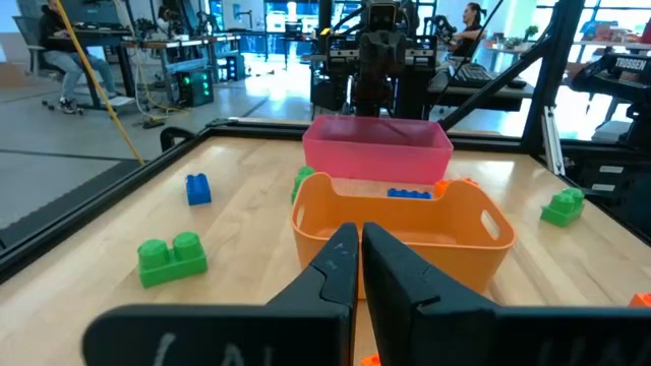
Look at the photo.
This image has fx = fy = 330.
* **distant one of the spot at (602, 255), the spot at (4, 124):** the spot at (4, 124)
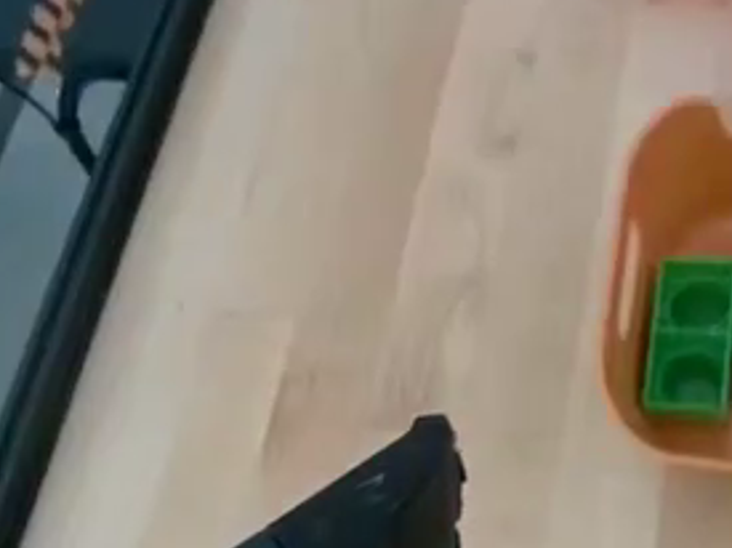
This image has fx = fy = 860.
* **distant one of the spot at (166, 171), the spot at (517, 434):** the spot at (166, 171)
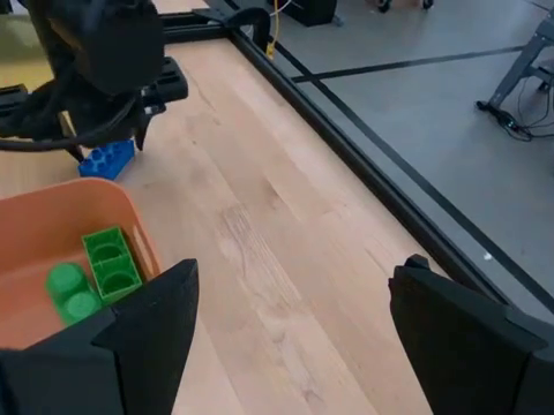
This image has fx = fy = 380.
* **distant one of the spot at (395, 176), the spot at (47, 226):** the spot at (395, 176)
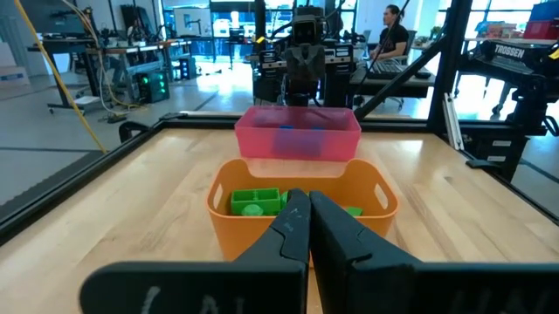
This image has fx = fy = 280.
* **distant one of the spot at (444, 242), the spot at (127, 101):** the spot at (127, 101)
